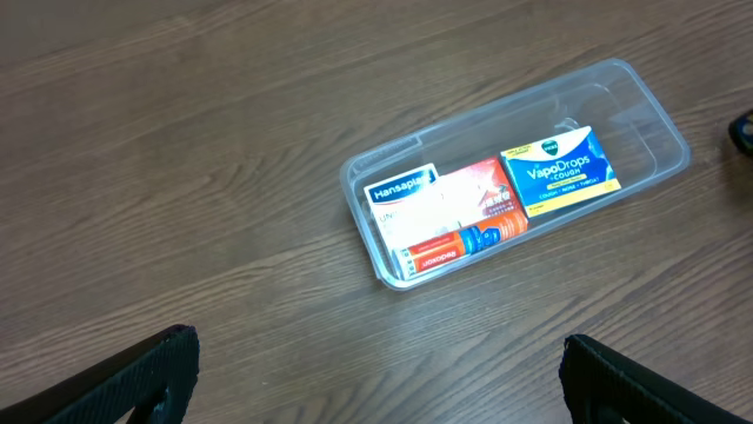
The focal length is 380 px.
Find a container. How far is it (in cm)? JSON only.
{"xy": [600, 98], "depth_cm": 42.7}
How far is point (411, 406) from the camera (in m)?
0.391
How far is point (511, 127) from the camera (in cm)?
47.6
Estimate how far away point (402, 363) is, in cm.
40.2
